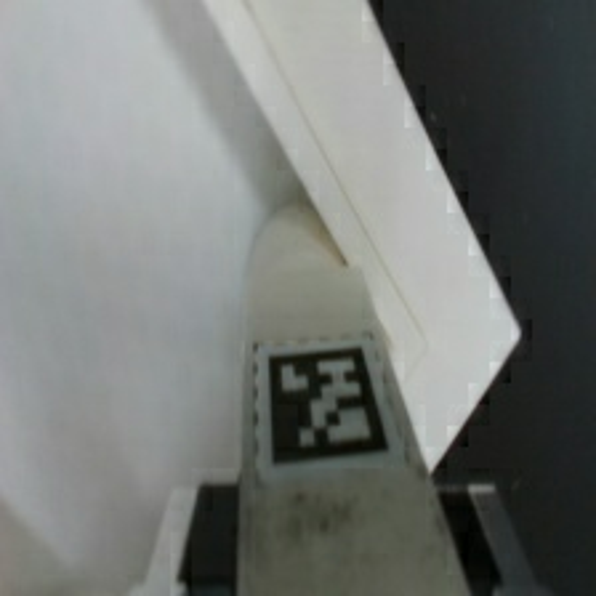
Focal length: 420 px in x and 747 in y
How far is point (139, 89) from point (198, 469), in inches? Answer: 3
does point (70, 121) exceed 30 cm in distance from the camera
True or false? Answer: false
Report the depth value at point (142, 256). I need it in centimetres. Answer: 14
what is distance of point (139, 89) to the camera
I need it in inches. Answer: 5
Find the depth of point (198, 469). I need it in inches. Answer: 6
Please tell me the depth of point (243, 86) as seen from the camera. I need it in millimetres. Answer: 127
